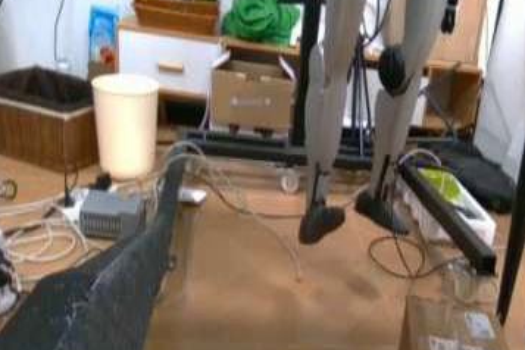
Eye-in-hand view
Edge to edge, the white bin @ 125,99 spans 0.2 m.
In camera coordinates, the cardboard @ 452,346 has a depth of 0.9 m.
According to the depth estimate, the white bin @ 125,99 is 1.7 m from the camera.
